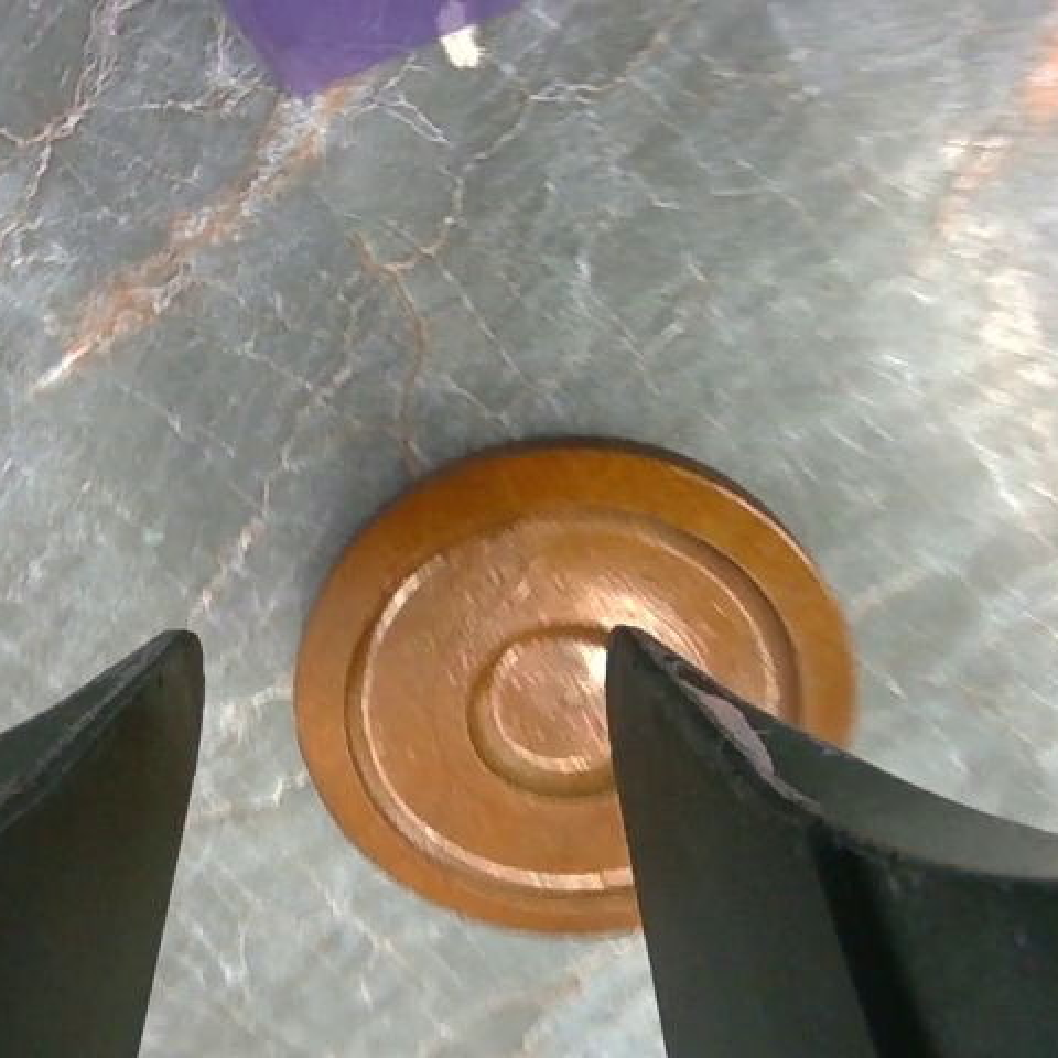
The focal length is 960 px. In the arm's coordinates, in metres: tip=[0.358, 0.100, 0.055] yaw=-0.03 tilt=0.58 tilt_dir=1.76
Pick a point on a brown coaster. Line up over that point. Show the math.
Brown coaster: pixel (563, 541)
Going straight down, the gripper lands at: (427, 569)
Gap right in the image ≈ 0.026 m
Gap up in the image ≈ 0.006 m
Image right, in the arm's axes = (cos(yaw), sin(yaw)) = (cos(-0.03), sin(-0.03)) = (1.000, -0.030)
Image up, in the arm's axes = (-sin(yaw), cos(yaw)) = (0.030, 1.000)
Move = gap right × image right + gap up × image up = 0.026 × (1.000, -0.030) + 0.006 × (0.030, 1.000) = (0.026, 0.005) m
New position = tip + move = (0.358, 0.100) + (0.026, 0.005) = (0.384, 0.105) m
Distance to move = √(0.026² + 0.005²) = 0.026 m
Lined up already (within 0.02 m)? 0.026 ≥ 0.02, so no
